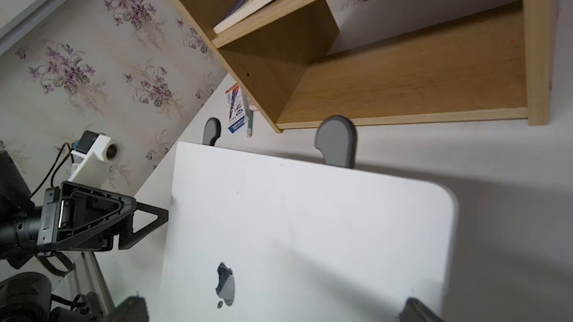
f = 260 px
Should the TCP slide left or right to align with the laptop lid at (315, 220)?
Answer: I'm going with right.
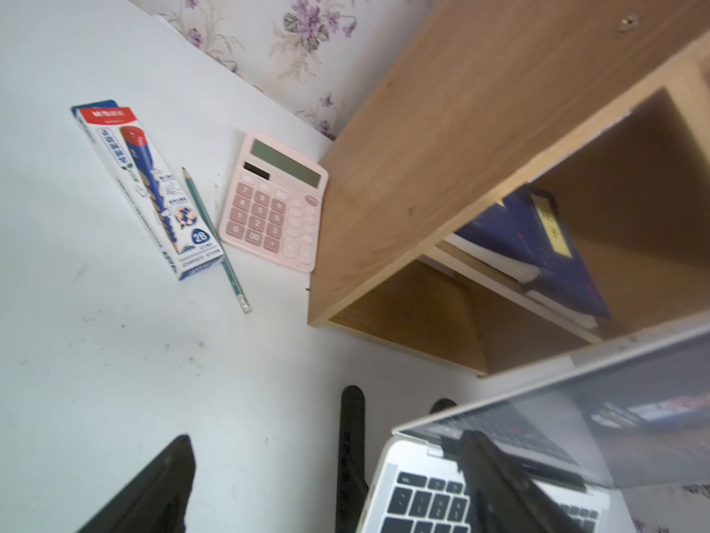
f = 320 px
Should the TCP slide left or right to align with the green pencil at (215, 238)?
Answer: I'm going with left.
